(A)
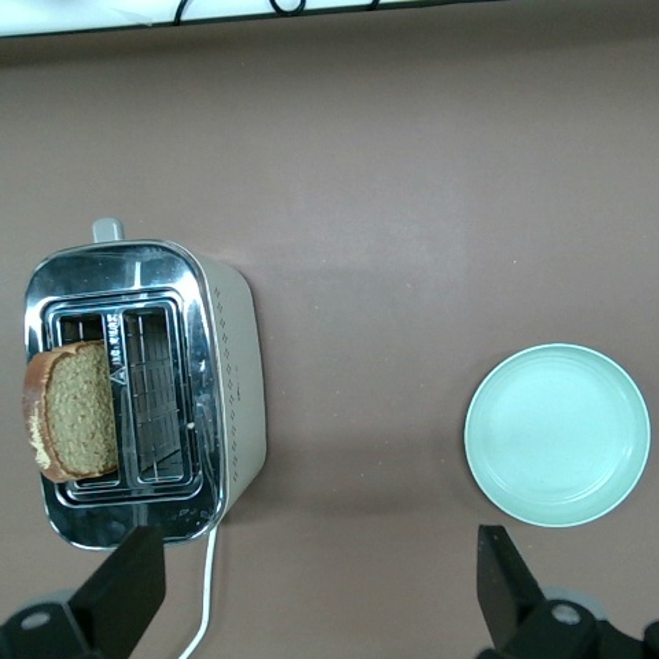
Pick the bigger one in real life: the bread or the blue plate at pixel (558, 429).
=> The blue plate.
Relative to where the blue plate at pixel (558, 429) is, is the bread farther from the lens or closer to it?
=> Closer.
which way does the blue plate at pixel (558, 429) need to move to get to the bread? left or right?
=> Left.
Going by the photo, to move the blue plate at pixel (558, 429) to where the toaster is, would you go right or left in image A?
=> Left.
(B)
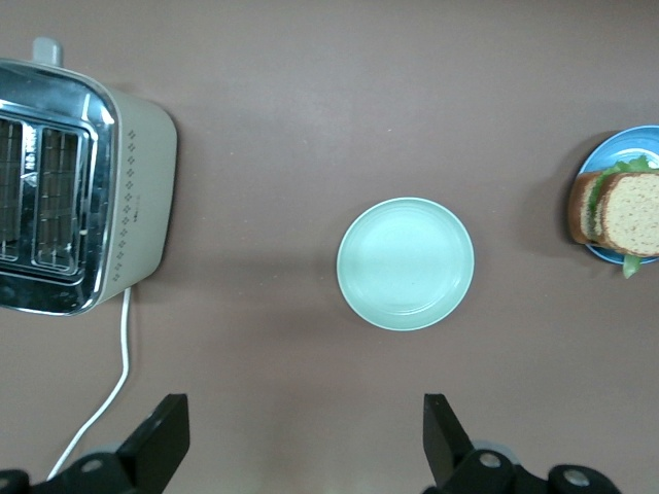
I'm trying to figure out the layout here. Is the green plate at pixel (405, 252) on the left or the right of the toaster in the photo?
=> Right.
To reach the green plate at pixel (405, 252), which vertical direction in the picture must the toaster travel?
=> Down.
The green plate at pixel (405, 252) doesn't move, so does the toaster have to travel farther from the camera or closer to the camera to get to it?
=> Farther.
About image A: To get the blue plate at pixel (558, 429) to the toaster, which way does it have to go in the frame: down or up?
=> Up.
